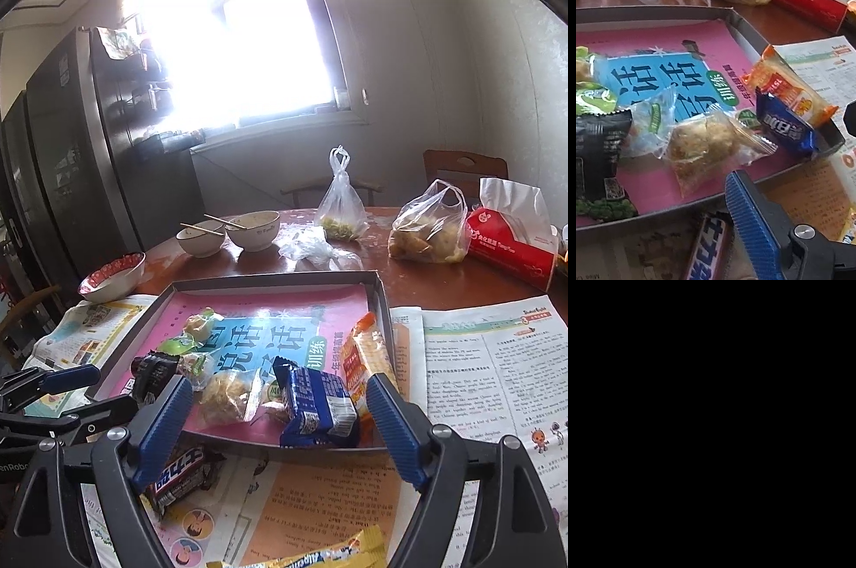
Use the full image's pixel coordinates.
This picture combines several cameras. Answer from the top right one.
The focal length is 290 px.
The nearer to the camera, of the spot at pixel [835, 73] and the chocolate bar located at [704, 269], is the chocolate bar located at [704, 269].
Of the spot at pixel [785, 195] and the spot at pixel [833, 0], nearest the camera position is the spot at pixel [785, 195].
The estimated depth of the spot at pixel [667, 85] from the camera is 10.4 in.
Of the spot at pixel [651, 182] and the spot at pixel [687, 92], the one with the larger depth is the spot at pixel [687, 92].
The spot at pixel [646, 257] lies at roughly 7.0 in from the camera.
